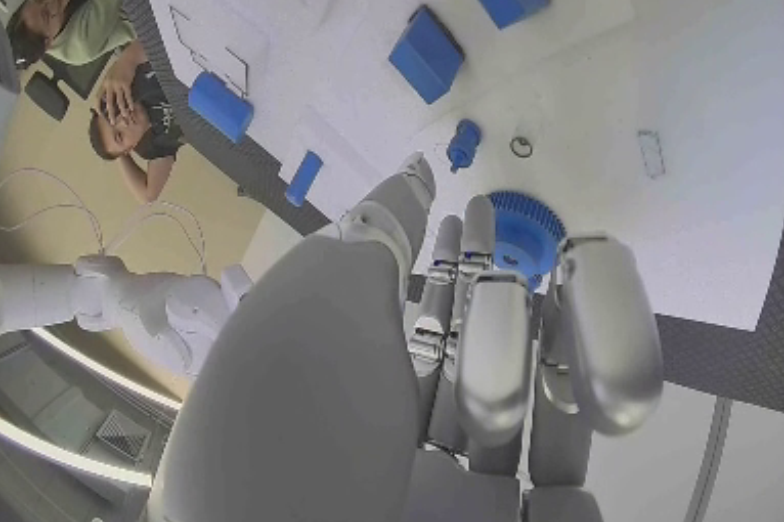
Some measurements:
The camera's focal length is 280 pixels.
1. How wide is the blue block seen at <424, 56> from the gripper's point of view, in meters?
0.021 m, roughly.
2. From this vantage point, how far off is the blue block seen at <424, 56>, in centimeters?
The blue block seen at <424, 56> sits about 7.9 cm away.
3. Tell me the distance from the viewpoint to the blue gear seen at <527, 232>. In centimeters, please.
About 14.1 cm from the camera.
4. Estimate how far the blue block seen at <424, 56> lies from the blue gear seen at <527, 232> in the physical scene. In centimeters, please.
Roughly 10.0 cm in a straight line.
